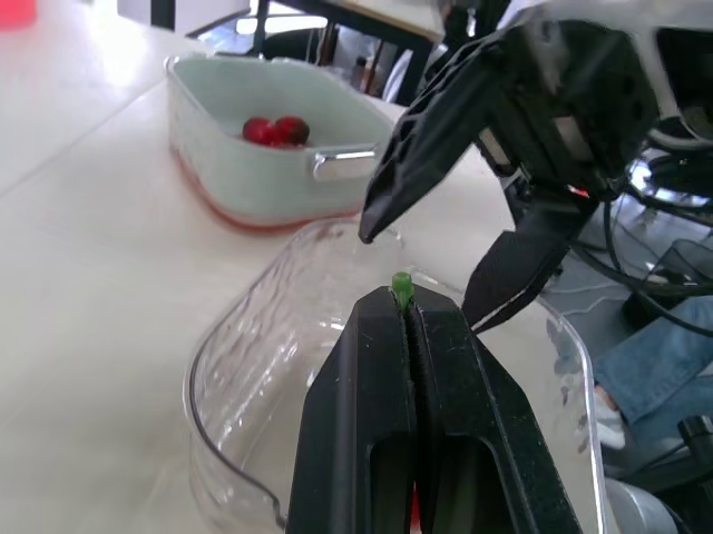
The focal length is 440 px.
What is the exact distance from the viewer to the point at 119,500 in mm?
169

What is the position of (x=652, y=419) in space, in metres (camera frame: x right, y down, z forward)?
(0.728, 0.381, 1.078)

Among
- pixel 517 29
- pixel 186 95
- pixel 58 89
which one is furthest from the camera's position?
pixel 58 89

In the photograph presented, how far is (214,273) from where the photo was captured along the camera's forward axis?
27.2cm

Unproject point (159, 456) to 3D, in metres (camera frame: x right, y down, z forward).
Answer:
(-0.084, 0.080, 0.183)

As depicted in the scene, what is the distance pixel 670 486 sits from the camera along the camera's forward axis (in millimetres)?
528

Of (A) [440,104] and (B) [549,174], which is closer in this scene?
(A) [440,104]

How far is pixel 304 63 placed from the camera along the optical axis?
0.389m

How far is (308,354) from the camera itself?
9.66 inches

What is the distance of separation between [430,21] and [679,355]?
1.031 meters

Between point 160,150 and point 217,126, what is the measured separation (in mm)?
125

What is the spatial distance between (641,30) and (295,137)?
0.981ft

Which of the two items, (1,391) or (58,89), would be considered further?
(58,89)

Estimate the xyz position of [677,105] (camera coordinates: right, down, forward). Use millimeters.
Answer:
(103, -52, 140)

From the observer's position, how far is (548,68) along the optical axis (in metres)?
0.129

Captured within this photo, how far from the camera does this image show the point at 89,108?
0.378 m

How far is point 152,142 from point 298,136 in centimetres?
12.2

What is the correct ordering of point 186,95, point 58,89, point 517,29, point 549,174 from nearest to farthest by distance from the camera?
point 517,29
point 549,174
point 186,95
point 58,89

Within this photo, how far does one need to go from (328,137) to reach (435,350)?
36.6 centimetres

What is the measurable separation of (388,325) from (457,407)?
1.8cm

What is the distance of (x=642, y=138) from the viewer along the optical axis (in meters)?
0.142

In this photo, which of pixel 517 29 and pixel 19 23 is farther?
pixel 19 23

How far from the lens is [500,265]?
16.0 centimetres
